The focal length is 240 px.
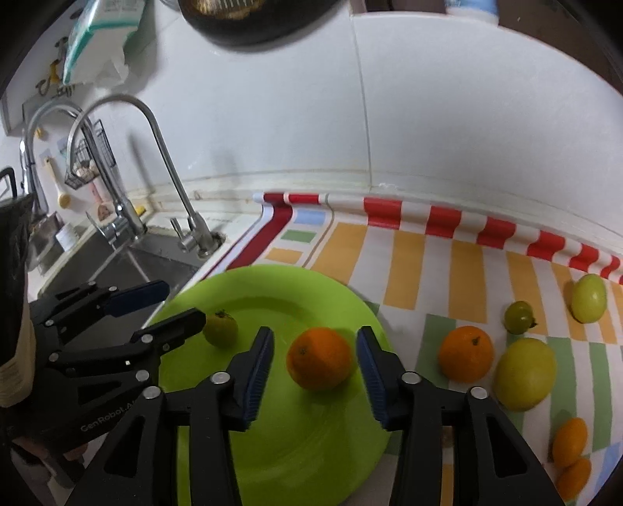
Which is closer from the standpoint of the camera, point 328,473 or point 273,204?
point 328,473

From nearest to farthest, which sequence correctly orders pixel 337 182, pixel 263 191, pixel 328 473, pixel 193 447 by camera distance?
1. pixel 193 447
2. pixel 328 473
3. pixel 337 182
4. pixel 263 191

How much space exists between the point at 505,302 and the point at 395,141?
19.4 cm

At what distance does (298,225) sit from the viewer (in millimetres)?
308

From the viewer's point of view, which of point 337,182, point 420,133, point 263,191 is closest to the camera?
point 420,133

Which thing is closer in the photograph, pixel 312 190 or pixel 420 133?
pixel 420 133

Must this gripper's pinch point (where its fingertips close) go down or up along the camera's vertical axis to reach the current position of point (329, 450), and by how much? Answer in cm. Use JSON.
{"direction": "down", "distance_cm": 7.0}

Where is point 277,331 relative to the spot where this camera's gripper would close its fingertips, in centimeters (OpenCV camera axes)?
(-3.1, 1.5, 5.9)

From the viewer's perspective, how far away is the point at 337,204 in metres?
0.27

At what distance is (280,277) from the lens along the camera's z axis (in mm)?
216

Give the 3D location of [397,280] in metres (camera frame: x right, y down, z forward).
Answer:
(0.077, 0.011, 0.213)

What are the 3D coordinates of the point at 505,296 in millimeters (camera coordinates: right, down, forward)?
(180, 27, 173)

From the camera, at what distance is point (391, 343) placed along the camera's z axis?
17.0 centimetres

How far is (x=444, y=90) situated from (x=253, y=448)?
0.33 meters

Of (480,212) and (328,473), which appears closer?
(328,473)

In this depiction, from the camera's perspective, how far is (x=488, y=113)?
0.484ft

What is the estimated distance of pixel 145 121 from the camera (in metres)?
0.32

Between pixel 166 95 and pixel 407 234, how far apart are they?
42.9 centimetres

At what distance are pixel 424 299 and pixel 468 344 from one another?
72mm

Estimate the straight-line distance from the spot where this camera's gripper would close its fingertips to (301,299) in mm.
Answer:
71

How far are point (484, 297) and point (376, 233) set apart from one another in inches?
5.49

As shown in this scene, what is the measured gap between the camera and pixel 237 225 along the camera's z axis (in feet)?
1.11

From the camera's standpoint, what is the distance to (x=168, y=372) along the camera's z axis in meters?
0.16

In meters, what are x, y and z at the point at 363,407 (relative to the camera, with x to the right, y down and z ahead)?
(0.030, 0.084, 0.125)

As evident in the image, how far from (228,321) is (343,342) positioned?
96 millimetres

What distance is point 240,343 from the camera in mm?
184

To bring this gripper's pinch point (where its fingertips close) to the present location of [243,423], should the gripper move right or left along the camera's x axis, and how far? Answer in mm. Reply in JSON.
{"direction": "left", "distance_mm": 24}
